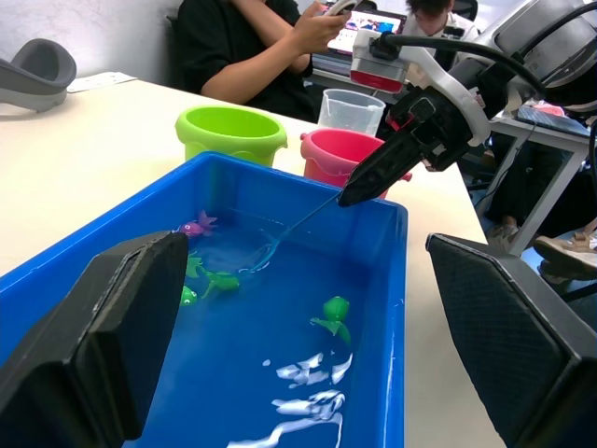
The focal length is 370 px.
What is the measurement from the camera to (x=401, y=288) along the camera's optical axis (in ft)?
0.607

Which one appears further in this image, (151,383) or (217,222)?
(217,222)

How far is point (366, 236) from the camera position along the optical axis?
28.5 cm

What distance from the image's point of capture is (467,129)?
221 mm

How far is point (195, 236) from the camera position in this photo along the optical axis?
0.304m

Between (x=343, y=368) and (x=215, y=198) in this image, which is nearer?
(x=343, y=368)

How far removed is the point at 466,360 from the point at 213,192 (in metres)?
0.277

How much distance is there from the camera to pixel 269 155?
1.114 ft

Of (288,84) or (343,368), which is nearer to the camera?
(343,368)

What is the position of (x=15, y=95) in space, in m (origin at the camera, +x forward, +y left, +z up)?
(0.476, 0.374, 0.167)

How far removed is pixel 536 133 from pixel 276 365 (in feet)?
3.938

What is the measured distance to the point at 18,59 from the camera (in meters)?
0.544

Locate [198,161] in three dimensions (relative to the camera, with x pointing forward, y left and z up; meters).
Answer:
(0.299, 0.082, 0.050)

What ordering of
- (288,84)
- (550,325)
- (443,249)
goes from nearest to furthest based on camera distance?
(550,325) → (443,249) → (288,84)

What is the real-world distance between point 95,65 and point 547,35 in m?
0.770

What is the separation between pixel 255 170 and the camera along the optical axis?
30.8 centimetres

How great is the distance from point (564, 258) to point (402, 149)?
1.090 metres

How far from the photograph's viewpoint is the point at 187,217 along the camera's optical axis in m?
0.302

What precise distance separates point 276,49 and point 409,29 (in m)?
0.792

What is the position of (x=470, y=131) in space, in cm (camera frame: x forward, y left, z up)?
(22.2, -10.4, 5.6)

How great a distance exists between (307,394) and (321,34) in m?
0.765

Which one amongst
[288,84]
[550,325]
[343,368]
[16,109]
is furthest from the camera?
[288,84]

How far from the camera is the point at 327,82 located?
4.102 ft
